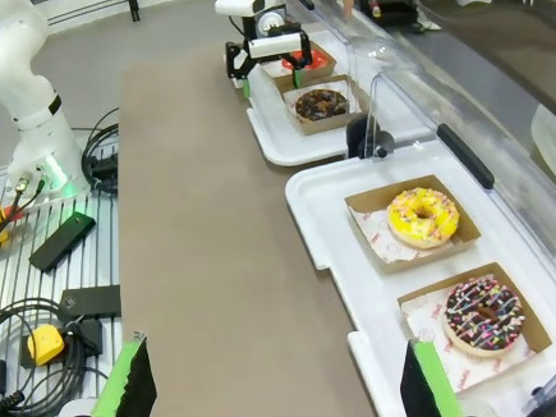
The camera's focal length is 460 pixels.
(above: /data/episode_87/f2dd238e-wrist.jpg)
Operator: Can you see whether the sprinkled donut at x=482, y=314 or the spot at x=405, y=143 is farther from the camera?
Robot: spot at x=405, y=143
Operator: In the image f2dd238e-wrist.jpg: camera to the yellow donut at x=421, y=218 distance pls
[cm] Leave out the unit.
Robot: 60.6
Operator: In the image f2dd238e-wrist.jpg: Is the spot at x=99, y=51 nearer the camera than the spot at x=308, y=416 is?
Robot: No.
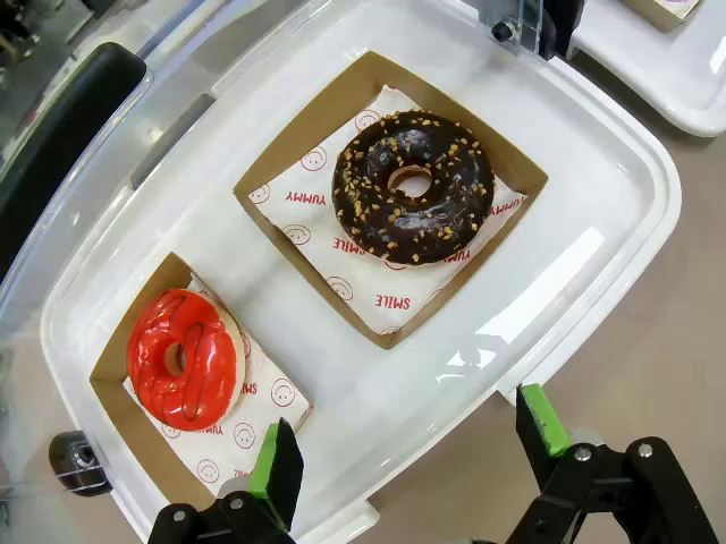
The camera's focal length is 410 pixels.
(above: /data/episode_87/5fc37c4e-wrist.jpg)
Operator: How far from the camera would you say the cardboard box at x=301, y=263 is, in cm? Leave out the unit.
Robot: 25.1
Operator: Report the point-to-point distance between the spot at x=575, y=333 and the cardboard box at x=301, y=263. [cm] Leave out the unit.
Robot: 16.6
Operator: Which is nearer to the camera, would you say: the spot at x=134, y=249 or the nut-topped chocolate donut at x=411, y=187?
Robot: nut-topped chocolate donut at x=411, y=187
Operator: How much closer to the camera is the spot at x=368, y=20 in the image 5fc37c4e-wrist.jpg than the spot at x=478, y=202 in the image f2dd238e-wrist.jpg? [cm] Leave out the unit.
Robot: 36.1
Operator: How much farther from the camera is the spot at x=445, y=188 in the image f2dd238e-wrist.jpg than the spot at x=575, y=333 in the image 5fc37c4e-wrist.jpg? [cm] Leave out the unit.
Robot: 42.7
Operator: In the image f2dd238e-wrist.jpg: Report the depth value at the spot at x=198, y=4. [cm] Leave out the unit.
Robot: 391.3
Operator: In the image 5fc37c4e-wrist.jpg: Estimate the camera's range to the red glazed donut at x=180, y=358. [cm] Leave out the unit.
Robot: 24.9
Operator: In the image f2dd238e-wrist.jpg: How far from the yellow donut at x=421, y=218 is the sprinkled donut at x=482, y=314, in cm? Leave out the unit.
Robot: 17.3
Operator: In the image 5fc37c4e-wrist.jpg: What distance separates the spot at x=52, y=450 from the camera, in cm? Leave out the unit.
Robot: 24.0
